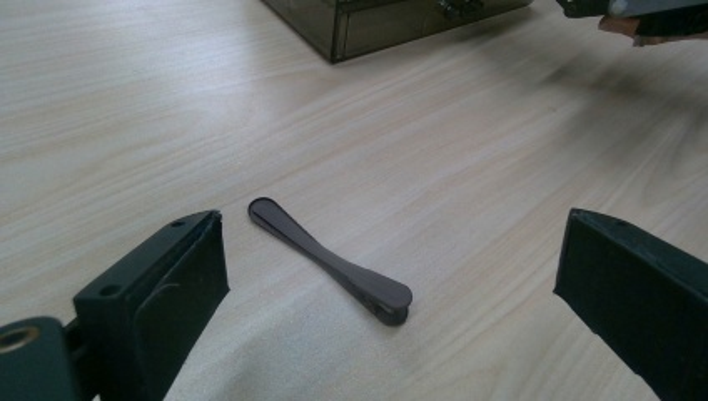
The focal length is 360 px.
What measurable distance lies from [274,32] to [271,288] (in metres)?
0.181

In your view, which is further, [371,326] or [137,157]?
[137,157]

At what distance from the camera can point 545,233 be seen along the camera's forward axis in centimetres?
18.1

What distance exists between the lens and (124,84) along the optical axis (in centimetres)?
19.4

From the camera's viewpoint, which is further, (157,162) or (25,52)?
(25,52)

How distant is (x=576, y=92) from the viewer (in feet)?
0.860

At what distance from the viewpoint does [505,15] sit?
0.316 m

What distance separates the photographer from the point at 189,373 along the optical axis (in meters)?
0.122

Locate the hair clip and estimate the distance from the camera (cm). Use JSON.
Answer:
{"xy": [329, 259], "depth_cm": 15.1}

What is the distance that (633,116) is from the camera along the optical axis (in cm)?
25.6

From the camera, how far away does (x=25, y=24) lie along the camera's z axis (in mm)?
208

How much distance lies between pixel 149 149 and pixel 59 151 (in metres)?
0.038

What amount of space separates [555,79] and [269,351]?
10.62 inches

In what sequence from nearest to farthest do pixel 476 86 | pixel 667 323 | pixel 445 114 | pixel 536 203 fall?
pixel 667 323, pixel 536 203, pixel 445 114, pixel 476 86

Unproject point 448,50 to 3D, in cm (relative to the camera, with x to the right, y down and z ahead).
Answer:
(7.0, -11.1, 26.7)

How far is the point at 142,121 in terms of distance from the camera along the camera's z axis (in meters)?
0.182

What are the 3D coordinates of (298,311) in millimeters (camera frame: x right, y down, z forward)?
(-22, 43, 139)

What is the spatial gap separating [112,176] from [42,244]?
3.8 cm
